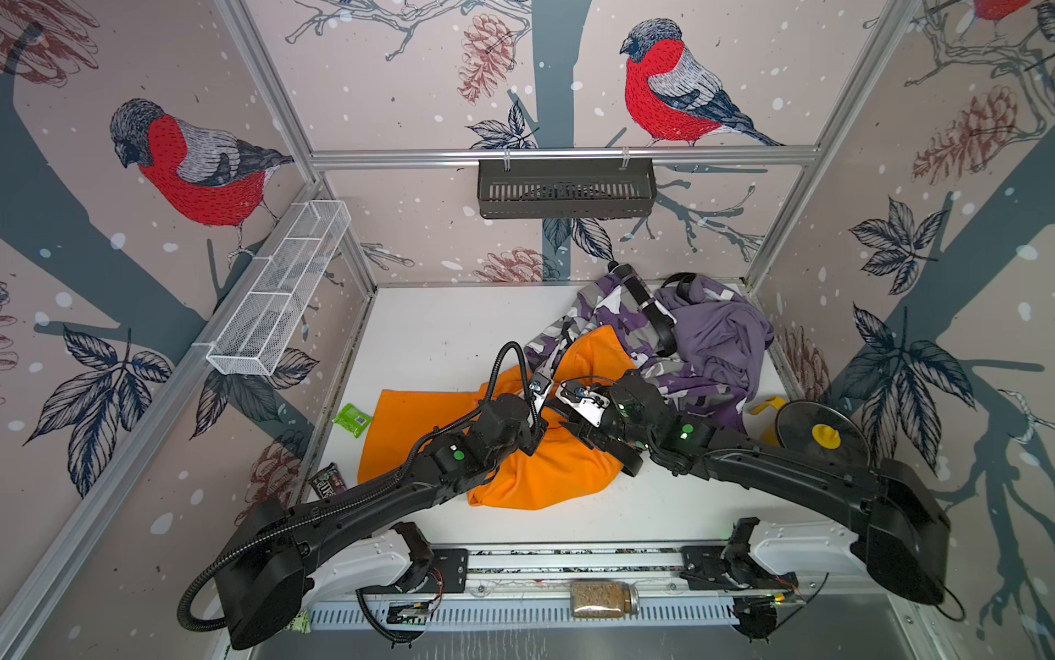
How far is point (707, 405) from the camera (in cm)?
96.2
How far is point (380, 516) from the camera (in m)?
0.48
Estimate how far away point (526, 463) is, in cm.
79.0
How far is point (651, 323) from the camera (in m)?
0.99
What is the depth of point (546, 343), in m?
1.07
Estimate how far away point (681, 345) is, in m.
1.02
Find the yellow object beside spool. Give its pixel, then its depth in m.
(777, 402), 0.849 m
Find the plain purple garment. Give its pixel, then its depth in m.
(723, 339), 1.013 m
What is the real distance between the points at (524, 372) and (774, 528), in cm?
45.8
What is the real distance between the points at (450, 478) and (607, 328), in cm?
58.2
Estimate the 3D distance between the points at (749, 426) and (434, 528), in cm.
73.1
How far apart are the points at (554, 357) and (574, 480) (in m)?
0.29
